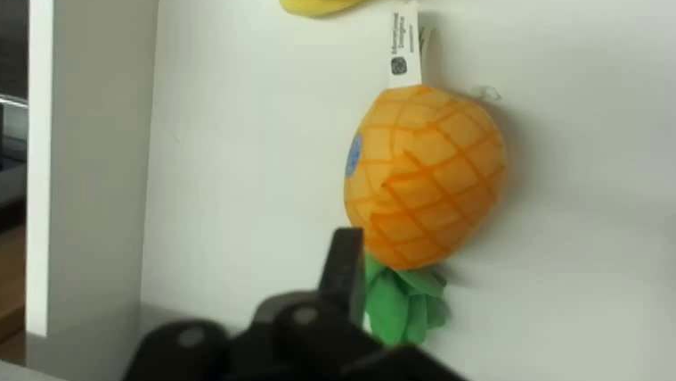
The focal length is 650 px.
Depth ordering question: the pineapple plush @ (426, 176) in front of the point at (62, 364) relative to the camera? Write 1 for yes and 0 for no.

1

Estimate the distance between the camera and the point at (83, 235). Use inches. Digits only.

15.8

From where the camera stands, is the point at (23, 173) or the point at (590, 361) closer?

point at (590, 361)

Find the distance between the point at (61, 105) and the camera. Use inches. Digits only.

14.0

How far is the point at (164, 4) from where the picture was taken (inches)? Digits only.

16.1

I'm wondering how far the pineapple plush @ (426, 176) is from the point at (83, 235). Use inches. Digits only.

8.2

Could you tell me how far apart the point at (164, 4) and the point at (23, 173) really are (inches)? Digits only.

9.6

